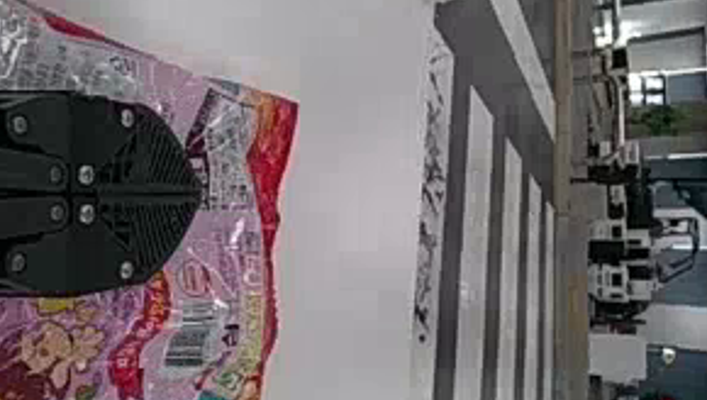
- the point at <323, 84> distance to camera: 38.6 cm
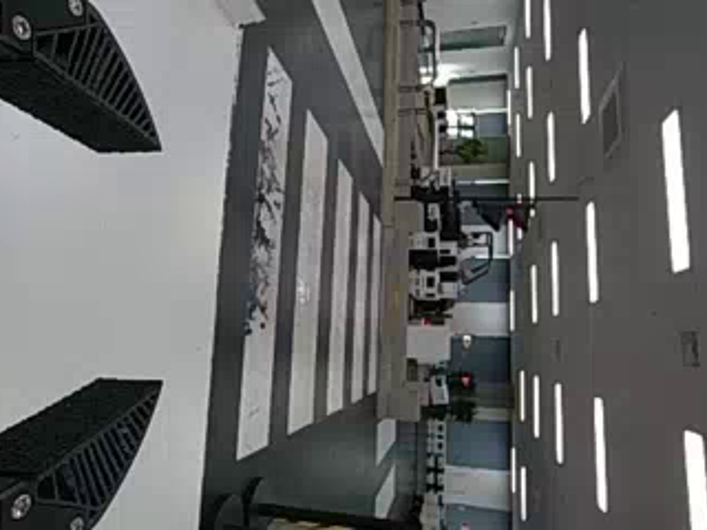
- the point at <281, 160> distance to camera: 291.7 cm
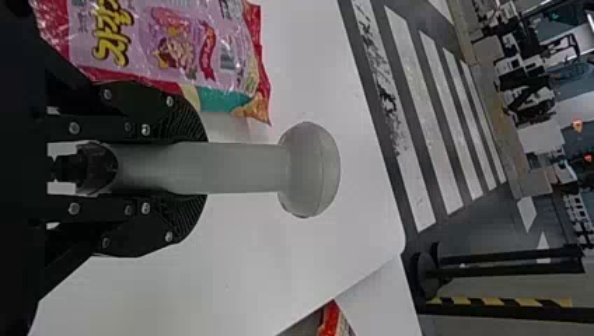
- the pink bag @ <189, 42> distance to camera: 29.6 cm
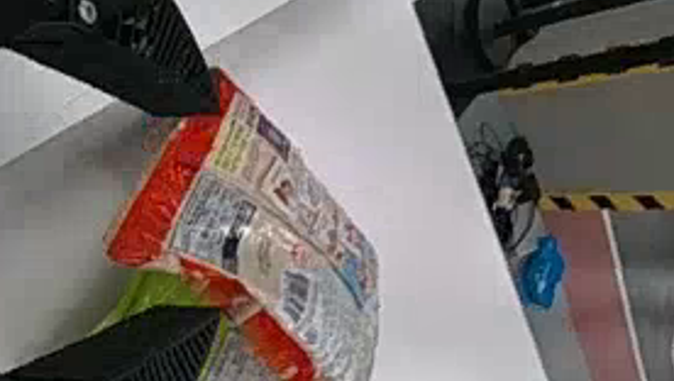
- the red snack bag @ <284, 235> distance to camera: 31.7 cm
